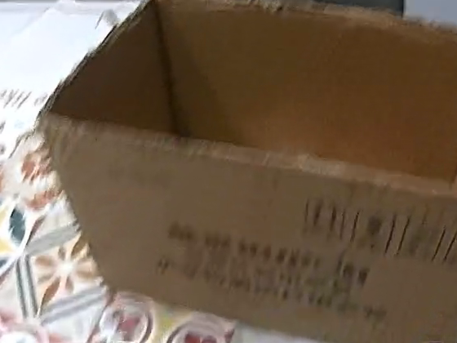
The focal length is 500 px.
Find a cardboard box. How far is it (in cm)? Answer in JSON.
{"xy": [300, 167], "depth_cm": 19.9}
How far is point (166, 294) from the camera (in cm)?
31.4
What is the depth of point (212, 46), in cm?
33.4
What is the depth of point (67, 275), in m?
0.345
